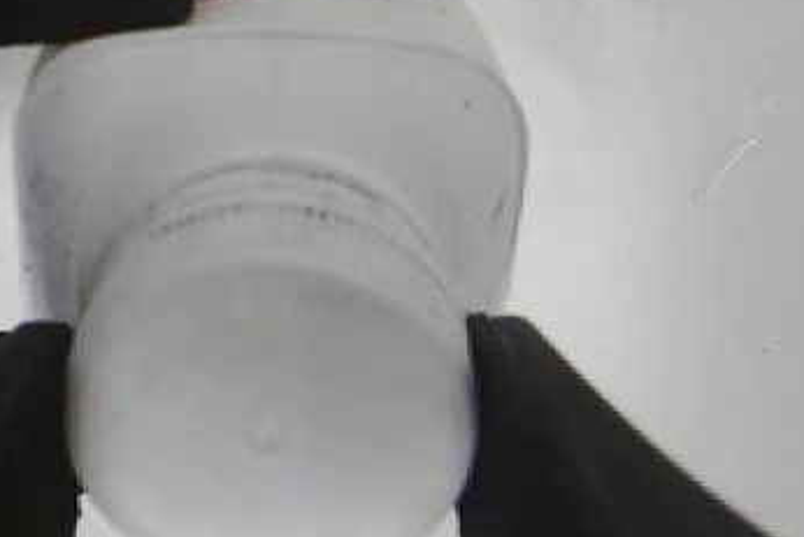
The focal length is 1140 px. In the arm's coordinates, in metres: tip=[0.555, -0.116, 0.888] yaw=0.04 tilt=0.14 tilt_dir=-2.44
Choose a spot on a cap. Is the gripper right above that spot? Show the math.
Cap: at (268, 428)
Spot straight below the gripper: (273, 404)
Error right in the picture ≈ 0.001 m
Error up in the picture ≈ 0.011 m, after correcting for the viewing angle (in raw pixels, the point is below the landing spot)
Picture right, in the arm's axes = (cos(yaw), sin(yaw)) = (cos(0.04), sin(0.04)) = (0.999, 0.040)
Picture up, in the arm's axes = (-sin(yaw), cos(yaw)) = (-0.040, 0.999)
Move = error right × picture right + error up × picture up = 0.001 × (0.999, 0.040) + 0.011 × (-0.040, 0.999) = (0.001, 0.011) m
Target = tip + move = (0.555, -0.116) + (0.001, 0.011) = (0.556, -0.105) m
Distance to move = √(0.001² + 0.011²) = 0.011 m
Lined up (within 0.02 m)? 0.011 < 0.02, so yes
